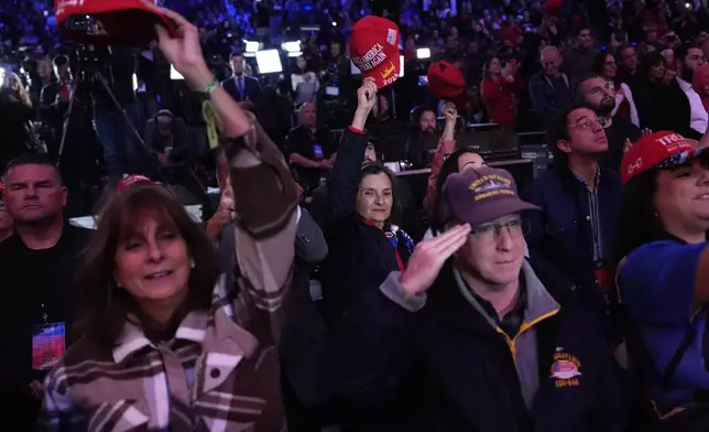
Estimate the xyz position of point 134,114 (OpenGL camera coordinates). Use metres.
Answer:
(-2.15, 0.99, -7.43)

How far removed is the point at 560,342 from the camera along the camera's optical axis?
2.02 metres

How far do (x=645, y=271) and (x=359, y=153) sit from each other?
1.65 meters

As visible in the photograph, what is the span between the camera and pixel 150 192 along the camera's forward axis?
6.50ft

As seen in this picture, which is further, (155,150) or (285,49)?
(285,49)

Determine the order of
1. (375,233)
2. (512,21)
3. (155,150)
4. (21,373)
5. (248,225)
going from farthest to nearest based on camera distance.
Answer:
(512,21) → (155,150) → (375,233) → (21,373) → (248,225)

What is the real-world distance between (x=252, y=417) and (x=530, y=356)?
742mm

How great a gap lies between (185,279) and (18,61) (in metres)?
11.6

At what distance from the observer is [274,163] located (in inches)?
69.7

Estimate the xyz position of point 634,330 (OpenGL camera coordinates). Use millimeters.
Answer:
(780, -317, -2117)

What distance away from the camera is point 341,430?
3023 millimetres

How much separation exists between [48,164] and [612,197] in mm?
2640

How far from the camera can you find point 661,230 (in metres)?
2.20

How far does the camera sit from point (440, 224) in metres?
2.22

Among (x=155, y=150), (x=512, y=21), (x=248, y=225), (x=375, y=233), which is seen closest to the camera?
(x=248, y=225)

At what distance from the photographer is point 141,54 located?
6953 millimetres

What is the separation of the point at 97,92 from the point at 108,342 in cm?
254

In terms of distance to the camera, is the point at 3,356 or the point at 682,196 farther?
the point at 3,356

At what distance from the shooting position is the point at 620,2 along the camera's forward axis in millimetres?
12727

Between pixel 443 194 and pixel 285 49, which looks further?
pixel 285 49

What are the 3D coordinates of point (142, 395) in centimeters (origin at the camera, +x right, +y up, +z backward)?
(-50, -43, -181)

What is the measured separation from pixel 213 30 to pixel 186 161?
1033 centimetres

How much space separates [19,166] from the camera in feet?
10.2
